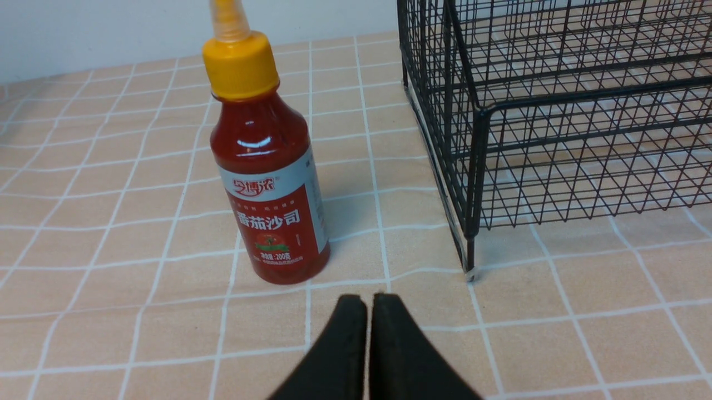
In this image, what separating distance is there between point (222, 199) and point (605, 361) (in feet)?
0.88

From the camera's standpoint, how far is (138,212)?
1.219 feet

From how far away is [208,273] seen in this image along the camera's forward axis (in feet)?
1.05

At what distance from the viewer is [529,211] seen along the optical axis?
13.09 inches

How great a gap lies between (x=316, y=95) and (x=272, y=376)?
0.947ft

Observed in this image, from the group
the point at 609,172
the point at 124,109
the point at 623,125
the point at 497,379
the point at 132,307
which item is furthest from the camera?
the point at 124,109

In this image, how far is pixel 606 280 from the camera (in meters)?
0.29

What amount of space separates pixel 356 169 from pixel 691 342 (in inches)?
9.21

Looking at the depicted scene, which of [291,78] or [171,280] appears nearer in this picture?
[171,280]

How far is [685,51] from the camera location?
0.46 metres

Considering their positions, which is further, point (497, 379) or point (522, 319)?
point (522, 319)

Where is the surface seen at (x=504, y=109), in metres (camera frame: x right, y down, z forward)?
(0.061, -0.041, 0.211)

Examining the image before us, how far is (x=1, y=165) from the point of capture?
0.43m

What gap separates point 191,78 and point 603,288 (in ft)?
1.41

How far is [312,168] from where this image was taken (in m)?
0.28

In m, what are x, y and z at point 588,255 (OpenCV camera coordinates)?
(0.138, 0.029, 0.302)

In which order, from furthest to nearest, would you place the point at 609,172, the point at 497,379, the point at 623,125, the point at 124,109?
the point at 124,109, the point at 623,125, the point at 609,172, the point at 497,379

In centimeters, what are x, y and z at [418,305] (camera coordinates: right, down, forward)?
(3.4, 5.7, 28.5)

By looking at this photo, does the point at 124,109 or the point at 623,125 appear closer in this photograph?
the point at 623,125

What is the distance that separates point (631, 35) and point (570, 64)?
85mm

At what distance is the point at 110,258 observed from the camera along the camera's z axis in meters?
0.34

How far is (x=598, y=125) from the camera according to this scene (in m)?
0.39

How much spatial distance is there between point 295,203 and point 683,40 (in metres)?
0.43
